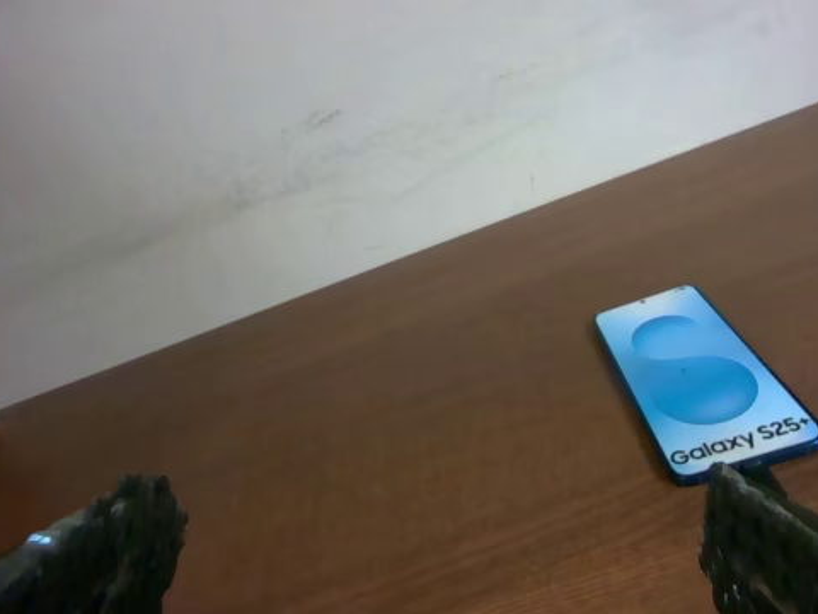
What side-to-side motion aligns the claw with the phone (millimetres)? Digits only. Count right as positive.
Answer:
+150
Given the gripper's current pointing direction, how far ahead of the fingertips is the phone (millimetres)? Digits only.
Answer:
171
